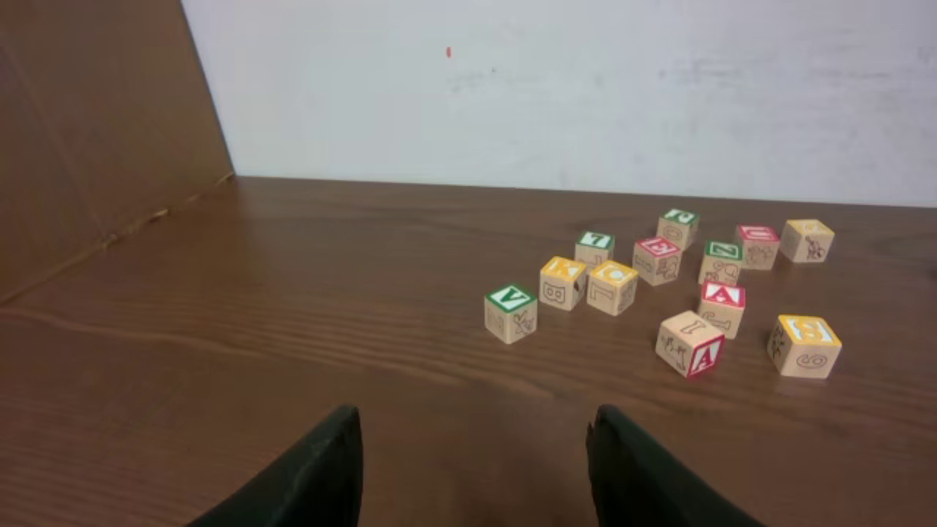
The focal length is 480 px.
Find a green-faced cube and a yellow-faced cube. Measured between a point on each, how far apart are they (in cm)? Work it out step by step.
Green-faced cube: pixel (508, 302), depth ≈ 35.9 cm
Yellow-faced cube: pixel (612, 277), depth ≈ 38.2 cm
Difference in the image plane ≈ 8.7 cm
Depth difference = 38.2 - 35.9 = 2.3 cm
Straight-line distance = sqrt(difference in the image plane^2 + depth difference^2) = sqrt(8.7^2 + 2.3^2) = 9.0 cm
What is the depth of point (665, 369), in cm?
33.3
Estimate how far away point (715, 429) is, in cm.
28.8
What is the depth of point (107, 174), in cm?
53.1
